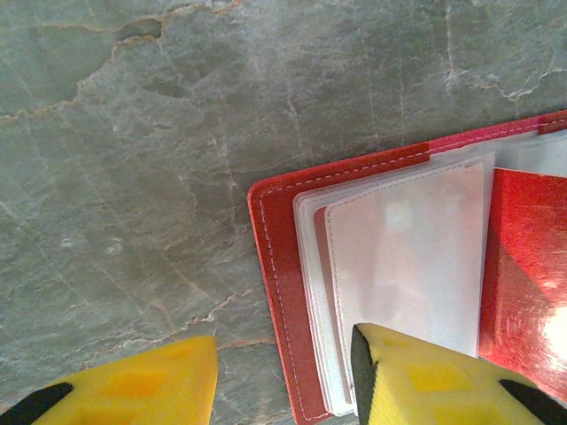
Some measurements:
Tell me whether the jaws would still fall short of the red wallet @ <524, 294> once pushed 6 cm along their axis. nope
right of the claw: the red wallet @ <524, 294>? yep
